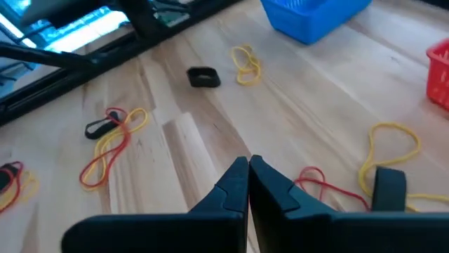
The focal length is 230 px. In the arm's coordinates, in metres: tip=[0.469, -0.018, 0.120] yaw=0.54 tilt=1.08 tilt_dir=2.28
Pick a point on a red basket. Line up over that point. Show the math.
Red basket: pixel (436, 79)
Spot straight below the gripper: (281, 234)
Offset right in the image ≈ 0.163 m
Offset up in the image ≈ 0.114 m
Image right, in the arm's axes = (cos(yaw), sin(yaw)) = (cos(0.54), sin(0.54)) = (0.858, 0.514)
Image up, in the arm's axes = (-sin(yaw), cos(yaw)) = (-0.514, 0.858)
Move = offset right × image right + offset up × image up = 0.163 × (0.858, 0.514) + 0.114 × (-0.514, 0.858) = (0.081, 0.182) m
Goal = tip + move = (0.469, -0.018) + (0.081, 0.182) = (0.550, 0.164) m
Length of the move = √(0.081² + 0.182²) = 0.199 m
Lined up before moving (within 0.02 m)? 0.199 ≥ 0.02, so no
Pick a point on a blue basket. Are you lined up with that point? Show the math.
Blue basket: pixel (306, 18)
Spot straight below the gripper: (281, 234)
Offset right in the image ≈ 0.073 m
Offset up in the image ≈ 0.240 m
Image right, in the arm's axes = (cos(yaw), sin(yaw)) = (cos(0.54), sin(0.54)) = (0.858, 0.514)
Image up, in the arm's axes = (-sin(yaw), cos(yaw)) = (-0.514, 0.858)
Move = offset right × image right + offset up × image up = 0.073 × (0.858, 0.514) + 0.240 × (-0.514, 0.858) = (-0.061, 0.243) m
Goal = tip + move = (0.469, -0.018) + (-0.061, 0.243) = (0.408, 0.225) m
Length of the move = √((-0.061)² + 0.243²) = 0.251 m
Lined up (within 0.02 m)? 0.251 ≥ 0.02, so no
